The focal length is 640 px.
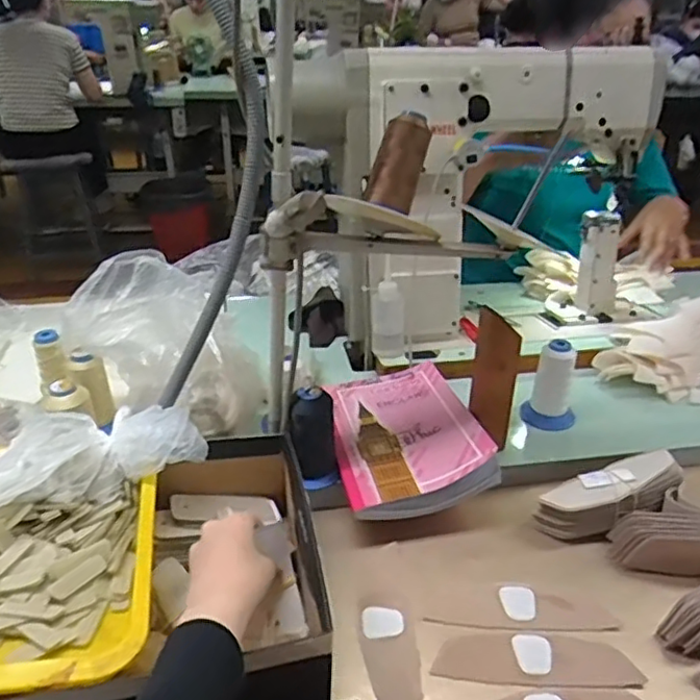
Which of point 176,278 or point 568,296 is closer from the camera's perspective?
point 176,278

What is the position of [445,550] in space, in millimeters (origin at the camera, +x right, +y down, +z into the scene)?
(99, 209, 671)

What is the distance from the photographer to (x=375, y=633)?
586 millimetres

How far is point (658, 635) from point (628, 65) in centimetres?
71.7

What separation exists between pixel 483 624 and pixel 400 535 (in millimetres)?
127

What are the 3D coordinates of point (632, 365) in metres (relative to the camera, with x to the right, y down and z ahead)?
(0.379, 0.020, 0.864)

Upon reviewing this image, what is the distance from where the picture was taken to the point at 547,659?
1.847 ft

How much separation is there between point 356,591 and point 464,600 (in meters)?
0.10

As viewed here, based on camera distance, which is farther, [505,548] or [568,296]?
[568,296]

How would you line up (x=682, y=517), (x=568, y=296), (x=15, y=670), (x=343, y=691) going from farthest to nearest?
1. (x=568, y=296)
2. (x=682, y=517)
3. (x=343, y=691)
4. (x=15, y=670)

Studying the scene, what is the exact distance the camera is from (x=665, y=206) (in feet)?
3.51

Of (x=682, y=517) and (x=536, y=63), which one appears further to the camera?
(x=536, y=63)

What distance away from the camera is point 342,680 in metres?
0.55

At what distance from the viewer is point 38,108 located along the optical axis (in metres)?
2.51

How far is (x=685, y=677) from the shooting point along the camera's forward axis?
21.73 inches

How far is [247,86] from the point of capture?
1.914 feet

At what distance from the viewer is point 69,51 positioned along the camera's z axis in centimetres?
246.0

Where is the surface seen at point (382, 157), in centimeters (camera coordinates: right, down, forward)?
(3.2, -18.7, 62.8)

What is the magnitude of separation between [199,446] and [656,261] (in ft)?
2.88

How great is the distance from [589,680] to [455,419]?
0.971 feet

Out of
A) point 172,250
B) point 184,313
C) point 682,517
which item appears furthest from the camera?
point 172,250

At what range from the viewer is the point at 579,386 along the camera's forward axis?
2.914 feet

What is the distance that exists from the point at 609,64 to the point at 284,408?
646 mm
